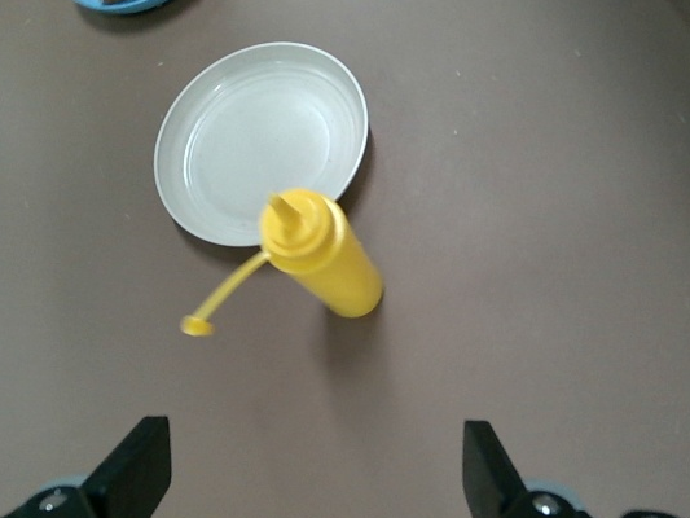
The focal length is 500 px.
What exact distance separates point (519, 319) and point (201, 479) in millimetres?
266

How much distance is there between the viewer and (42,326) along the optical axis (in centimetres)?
45.9

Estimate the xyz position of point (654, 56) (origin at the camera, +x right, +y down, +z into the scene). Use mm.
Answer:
(251, -165, 395)

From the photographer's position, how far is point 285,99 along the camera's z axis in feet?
1.51

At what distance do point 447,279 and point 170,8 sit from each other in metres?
0.43

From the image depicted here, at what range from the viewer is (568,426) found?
332 millimetres

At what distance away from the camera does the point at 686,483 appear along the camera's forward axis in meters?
0.31

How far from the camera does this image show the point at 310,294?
404mm

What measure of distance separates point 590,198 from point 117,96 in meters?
0.47

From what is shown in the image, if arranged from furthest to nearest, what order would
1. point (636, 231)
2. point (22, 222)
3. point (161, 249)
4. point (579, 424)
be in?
1. point (22, 222)
2. point (161, 249)
3. point (636, 231)
4. point (579, 424)

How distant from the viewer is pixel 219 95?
1.553ft

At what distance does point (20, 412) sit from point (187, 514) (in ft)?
0.60

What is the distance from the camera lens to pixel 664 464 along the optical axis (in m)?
0.31

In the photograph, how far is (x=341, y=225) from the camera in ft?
0.88

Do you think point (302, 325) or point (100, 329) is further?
point (100, 329)

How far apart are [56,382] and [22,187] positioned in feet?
0.70

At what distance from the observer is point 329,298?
32.6 centimetres

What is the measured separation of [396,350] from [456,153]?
0.17 m

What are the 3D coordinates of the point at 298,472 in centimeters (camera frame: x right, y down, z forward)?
(-3.4, 15.5, 36.6)

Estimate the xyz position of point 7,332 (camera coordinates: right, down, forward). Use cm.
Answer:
(-31.2, 6.8, 46.7)

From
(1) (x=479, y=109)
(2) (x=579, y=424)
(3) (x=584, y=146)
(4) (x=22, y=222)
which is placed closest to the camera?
(2) (x=579, y=424)

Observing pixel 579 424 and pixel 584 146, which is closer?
pixel 579 424

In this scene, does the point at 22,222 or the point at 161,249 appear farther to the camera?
the point at 22,222
